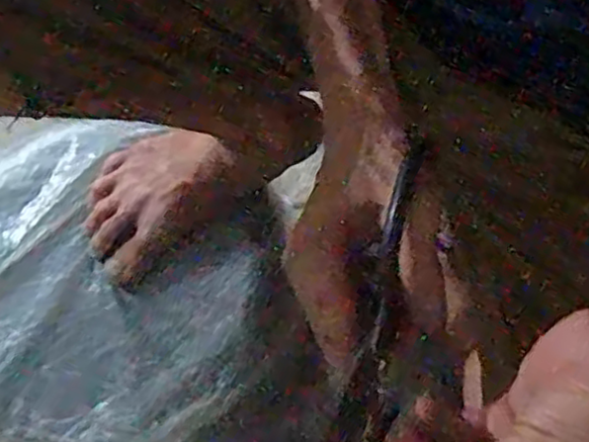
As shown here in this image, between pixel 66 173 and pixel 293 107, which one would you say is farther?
pixel 66 173

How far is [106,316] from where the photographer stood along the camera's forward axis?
2.018ft

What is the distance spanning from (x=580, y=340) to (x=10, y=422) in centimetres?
48.6

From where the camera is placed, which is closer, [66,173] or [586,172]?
[586,172]

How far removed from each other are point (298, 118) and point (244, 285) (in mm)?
164

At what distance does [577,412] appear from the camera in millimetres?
249

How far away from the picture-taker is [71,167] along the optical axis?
0.648 meters

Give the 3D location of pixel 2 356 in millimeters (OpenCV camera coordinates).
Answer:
(-232, 108, 616)

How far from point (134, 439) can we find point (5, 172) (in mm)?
263

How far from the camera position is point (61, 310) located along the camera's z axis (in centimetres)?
61.7

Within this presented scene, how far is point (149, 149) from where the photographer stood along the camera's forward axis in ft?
2.045

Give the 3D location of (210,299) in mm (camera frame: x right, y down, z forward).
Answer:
(-67, 65, 607)

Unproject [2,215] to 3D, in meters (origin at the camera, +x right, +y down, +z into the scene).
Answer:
(-0.248, -0.008, 0.645)

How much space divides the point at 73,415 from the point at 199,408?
3.83 inches

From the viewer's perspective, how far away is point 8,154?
65.9 cm

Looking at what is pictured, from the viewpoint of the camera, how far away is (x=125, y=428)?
1.948ft

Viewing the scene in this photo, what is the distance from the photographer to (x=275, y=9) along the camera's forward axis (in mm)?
471

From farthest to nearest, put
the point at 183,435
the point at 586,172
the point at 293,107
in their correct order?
the point at 183,435 → the point at 293,107 → the point at 586,172

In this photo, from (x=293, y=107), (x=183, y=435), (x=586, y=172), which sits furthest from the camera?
(x=183, y=435)

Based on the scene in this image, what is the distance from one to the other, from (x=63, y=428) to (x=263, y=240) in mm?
214

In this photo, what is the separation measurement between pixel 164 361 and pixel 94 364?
2.22 inches

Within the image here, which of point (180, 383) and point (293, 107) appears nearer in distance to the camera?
point (293, 107)

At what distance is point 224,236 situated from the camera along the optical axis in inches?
23.86
